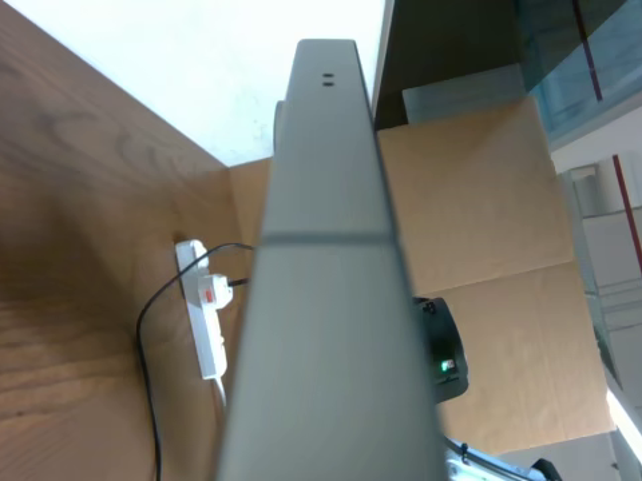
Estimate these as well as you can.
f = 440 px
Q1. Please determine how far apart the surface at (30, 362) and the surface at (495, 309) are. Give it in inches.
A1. 37.7 inches

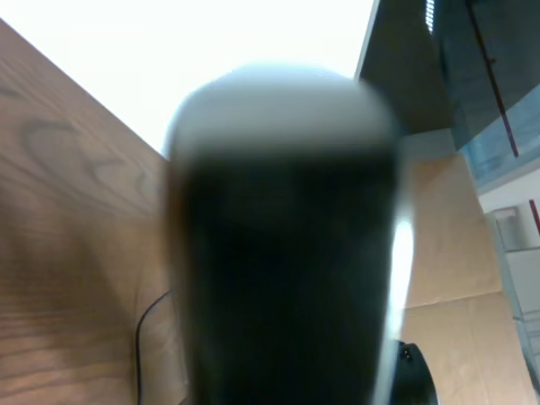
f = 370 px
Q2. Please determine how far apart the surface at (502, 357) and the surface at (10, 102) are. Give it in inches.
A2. 46.1 inches

